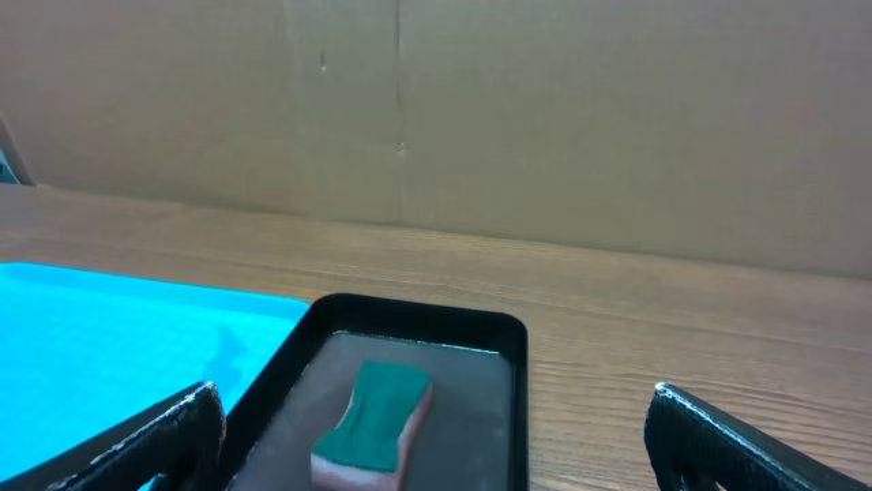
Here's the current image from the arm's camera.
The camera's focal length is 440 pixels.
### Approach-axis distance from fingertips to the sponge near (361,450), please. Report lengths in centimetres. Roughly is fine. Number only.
12

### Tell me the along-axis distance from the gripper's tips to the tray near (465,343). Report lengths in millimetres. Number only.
251

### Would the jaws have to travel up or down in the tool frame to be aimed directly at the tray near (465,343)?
down

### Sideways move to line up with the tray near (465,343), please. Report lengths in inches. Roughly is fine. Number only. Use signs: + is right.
1

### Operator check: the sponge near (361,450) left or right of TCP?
left

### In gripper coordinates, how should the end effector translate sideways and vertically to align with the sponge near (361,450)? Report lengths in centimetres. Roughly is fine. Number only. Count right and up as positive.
[-4, -15]

